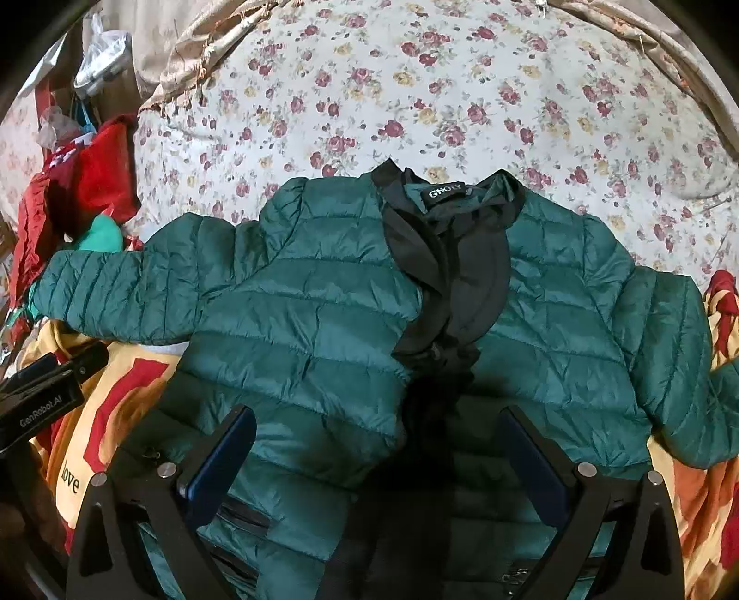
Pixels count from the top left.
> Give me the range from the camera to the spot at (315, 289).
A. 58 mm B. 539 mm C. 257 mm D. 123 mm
C.
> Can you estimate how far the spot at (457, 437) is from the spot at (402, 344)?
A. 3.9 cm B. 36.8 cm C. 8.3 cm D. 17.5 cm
C.
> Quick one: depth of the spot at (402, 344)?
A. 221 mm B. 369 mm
A.
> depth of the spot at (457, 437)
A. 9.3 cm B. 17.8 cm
B.
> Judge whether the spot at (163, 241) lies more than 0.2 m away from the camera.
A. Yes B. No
A.
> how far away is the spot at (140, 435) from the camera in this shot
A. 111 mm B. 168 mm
B.
